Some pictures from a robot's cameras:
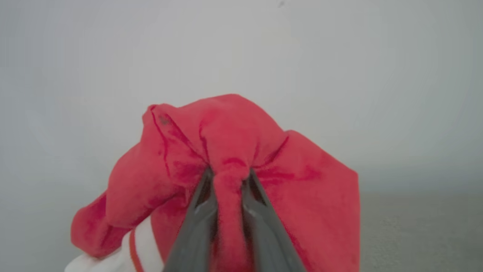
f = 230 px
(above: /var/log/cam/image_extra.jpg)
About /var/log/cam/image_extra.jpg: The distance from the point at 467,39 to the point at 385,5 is 6.0 inches.
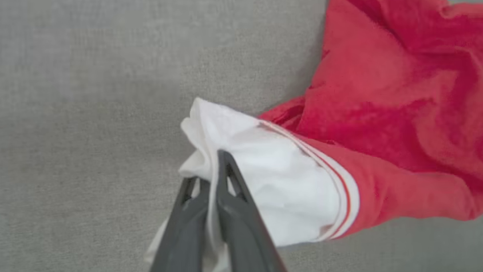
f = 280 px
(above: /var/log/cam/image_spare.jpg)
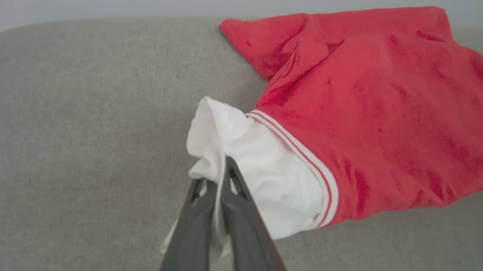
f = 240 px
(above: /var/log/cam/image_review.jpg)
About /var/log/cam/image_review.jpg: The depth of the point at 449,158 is 9.5 inches.
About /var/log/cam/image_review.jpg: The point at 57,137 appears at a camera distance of 8.4 inches.
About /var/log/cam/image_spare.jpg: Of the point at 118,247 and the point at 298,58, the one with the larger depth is the point at 298,58.
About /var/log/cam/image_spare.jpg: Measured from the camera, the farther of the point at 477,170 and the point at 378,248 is the point at 378,248.
